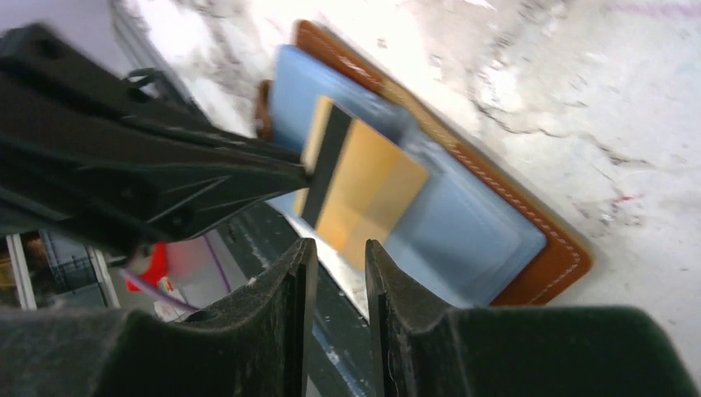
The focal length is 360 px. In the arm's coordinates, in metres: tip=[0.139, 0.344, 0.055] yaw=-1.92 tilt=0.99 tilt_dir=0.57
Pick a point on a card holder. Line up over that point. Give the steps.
Card holder: pixel (560, 264)
Going straight down, the gripper lands at: (375, 232)
Error right in the picture ≈ 0.073 m
Error up in the picture ≈ 0.011 m, ignoring height (the point only appears below the landing spot because of the viewpoint)
Picture right, in the arm's axes = (cos(yaw), sin(yaw)) = (cos(-1.92), sin(-1.92)) = (-0.342, -0.940)
Picture up, in the arm's axes = (-sin(yaw), cos(yaw)) = (0.940, -0.342)
Move = error right * picture right + error up * picture up = 0.073 * (-0.342, -0.940) + 0.011 * (0.940, -0.342) = (-0.015, -0.072) m
Target = tip + move = (0.139, 0.344) + (-0.015, -0.072) = (0.124, 0.272) m
Length of the move = sqrt((-0.015)^2 + (-0.072)^2) = 0.074 m
Lined up already (within 0.02 m)? 0.074 >= 0.02, so no
